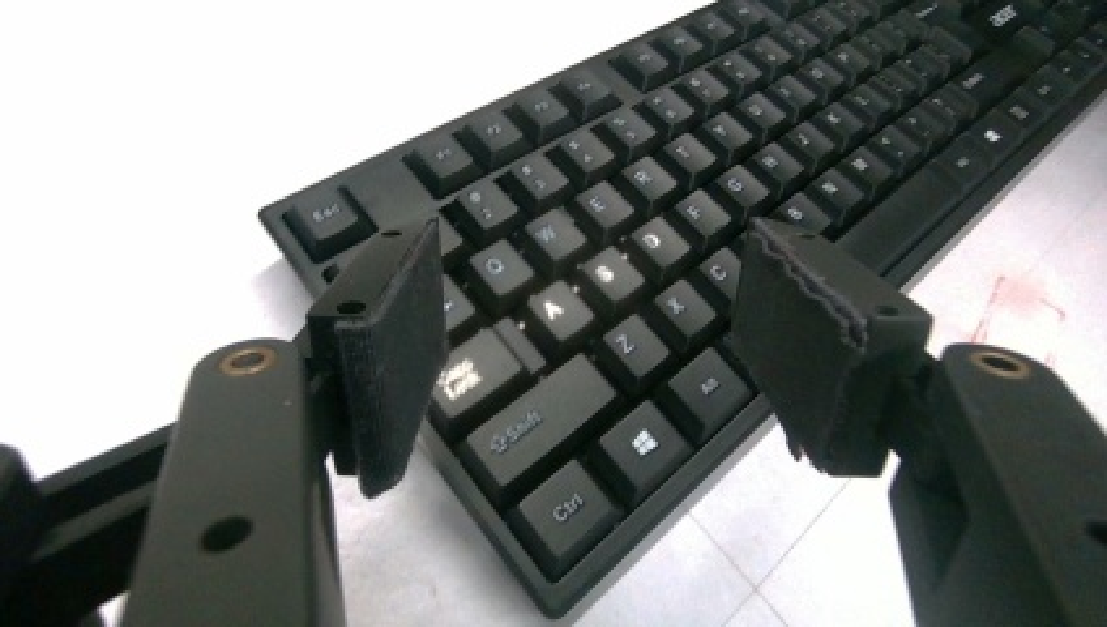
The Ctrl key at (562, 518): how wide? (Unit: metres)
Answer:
0.020 metres
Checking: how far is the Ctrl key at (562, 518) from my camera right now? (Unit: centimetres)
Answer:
12.2 centimetres
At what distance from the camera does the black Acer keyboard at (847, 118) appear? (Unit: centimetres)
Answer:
19.9 centimetres
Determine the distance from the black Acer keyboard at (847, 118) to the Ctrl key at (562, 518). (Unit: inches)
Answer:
6.7 inches
